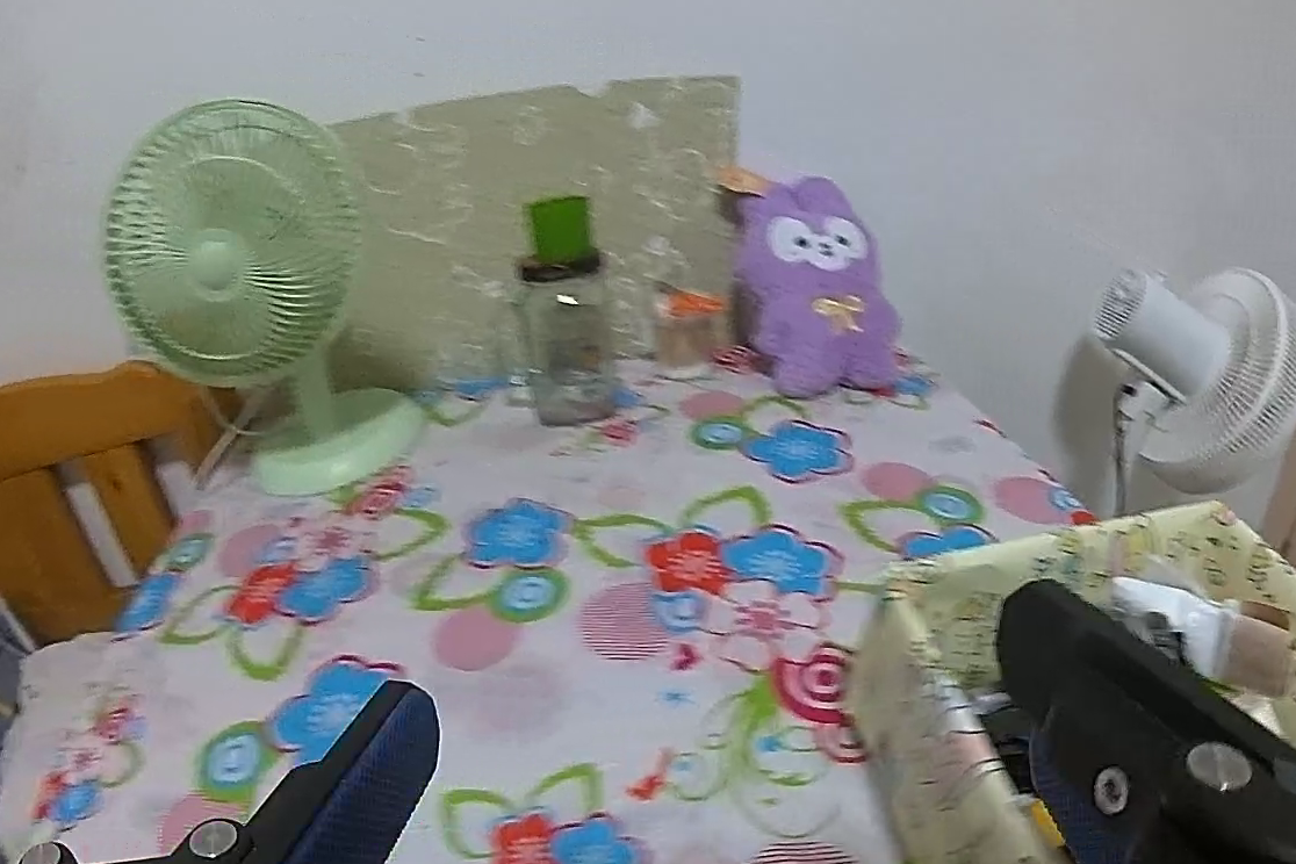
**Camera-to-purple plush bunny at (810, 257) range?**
61.7 cm

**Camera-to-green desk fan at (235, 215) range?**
36.6 cm

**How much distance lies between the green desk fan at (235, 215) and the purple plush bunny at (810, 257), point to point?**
47.2 cm

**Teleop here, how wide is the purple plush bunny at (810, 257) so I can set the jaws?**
11.6 cm

